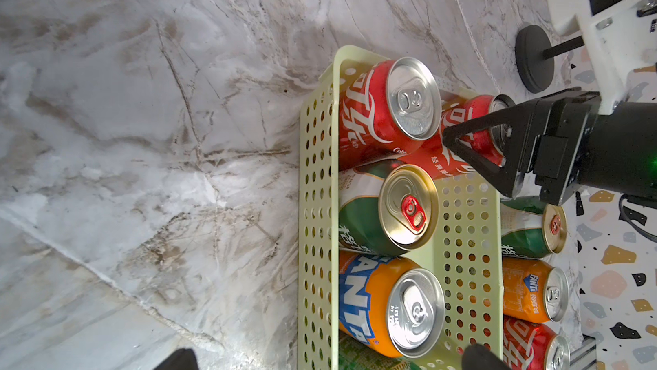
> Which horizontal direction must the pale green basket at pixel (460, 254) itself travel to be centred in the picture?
Left.
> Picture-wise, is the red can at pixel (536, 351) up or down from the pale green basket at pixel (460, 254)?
Down.
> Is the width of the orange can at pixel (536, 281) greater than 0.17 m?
No.
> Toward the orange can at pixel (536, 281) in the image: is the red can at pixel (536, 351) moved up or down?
Up.
